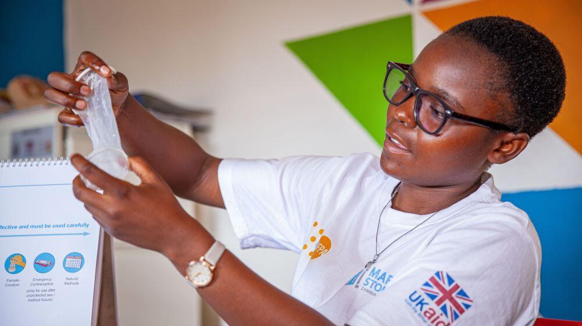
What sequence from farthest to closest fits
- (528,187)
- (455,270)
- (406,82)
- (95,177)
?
(528,187)
(406,82)
(455,270)
(95,177)

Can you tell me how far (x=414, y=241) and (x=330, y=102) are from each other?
4.23 ft

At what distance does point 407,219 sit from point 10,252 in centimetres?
76

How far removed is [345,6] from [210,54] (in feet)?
2.29

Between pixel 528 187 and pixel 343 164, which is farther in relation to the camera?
pixel 528 187

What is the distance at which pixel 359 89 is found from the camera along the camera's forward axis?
214 cm

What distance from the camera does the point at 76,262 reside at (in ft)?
3.27

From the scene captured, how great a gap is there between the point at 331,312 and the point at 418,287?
0.70 ft

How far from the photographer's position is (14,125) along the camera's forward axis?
229 centimetres

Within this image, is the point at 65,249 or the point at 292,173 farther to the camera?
the point at 292,173

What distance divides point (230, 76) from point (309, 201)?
1405 millimetres

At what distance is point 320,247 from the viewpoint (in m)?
1.07

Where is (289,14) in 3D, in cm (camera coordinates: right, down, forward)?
(-1, -65, 231)

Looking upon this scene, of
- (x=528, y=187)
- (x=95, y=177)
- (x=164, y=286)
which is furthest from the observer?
(x=164, y=286)

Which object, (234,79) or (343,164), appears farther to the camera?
(234,79)

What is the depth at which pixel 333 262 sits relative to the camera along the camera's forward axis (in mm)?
1039

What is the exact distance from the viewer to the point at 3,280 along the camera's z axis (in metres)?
0.99

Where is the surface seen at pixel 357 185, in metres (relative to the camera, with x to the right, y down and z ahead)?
(0.14, 0.05, 1.15)

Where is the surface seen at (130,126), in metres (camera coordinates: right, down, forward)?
(-0.33, -0.07, 1.08)

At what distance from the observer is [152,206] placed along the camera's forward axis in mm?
712

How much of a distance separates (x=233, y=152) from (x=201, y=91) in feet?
1.15

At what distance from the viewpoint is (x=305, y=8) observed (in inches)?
89.4

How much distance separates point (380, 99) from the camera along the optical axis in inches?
81.8
